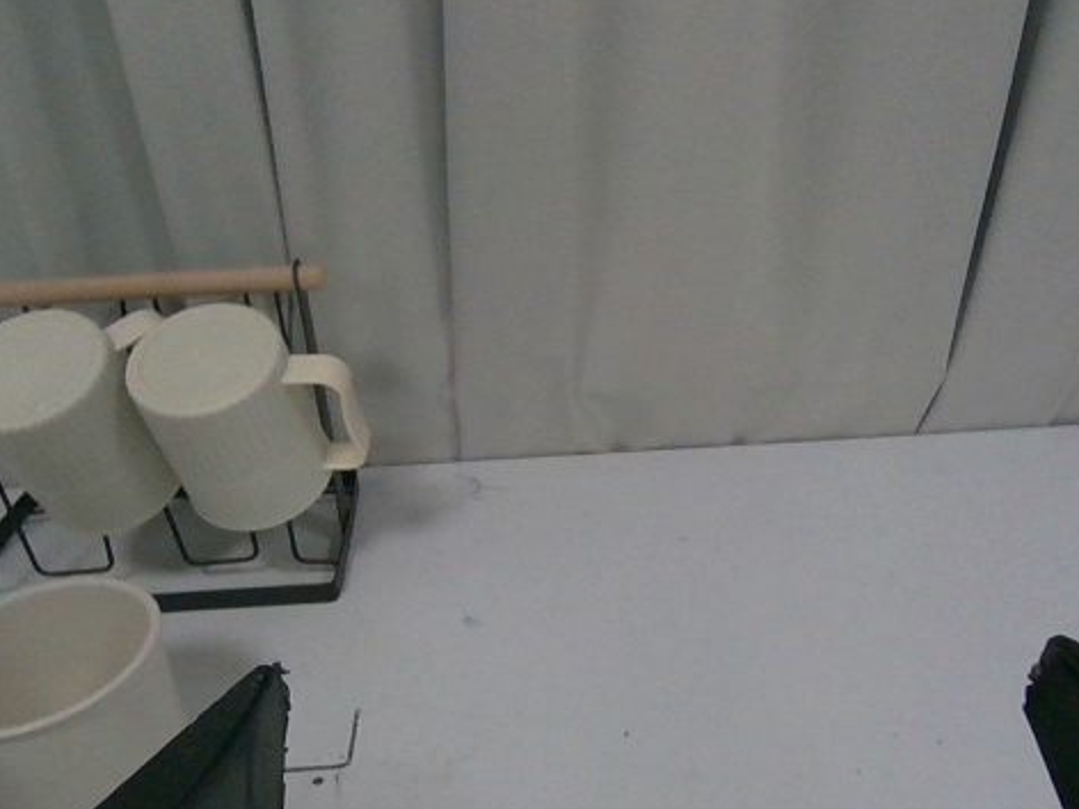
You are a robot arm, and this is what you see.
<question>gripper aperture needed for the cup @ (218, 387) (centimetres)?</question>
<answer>9.5 cm wide.</answer>
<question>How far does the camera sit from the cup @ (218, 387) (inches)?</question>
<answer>Roughly 16.8 in.</answer>
